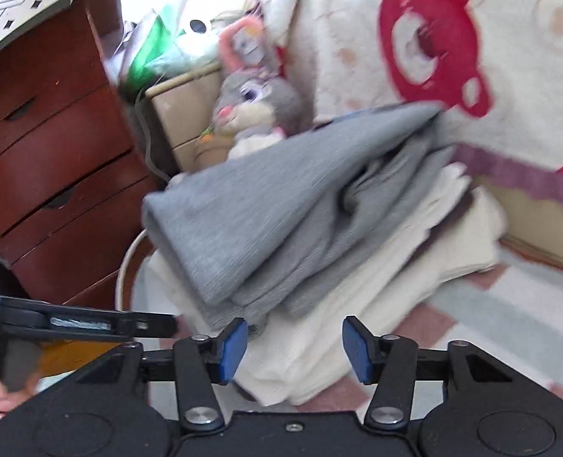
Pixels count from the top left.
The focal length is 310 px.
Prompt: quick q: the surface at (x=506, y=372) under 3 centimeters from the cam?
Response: No

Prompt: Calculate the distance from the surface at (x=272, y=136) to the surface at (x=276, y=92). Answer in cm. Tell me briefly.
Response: Somewhere around 16.9 centimeters.

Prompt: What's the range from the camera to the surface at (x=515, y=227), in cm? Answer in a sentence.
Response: The camera is 36.7 centimeters from the surface at (x=515, y=227).

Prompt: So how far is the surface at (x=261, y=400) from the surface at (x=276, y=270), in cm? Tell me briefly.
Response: 11.7 centimeters

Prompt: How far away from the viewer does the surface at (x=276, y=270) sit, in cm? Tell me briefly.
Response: 23.4 centimeters.

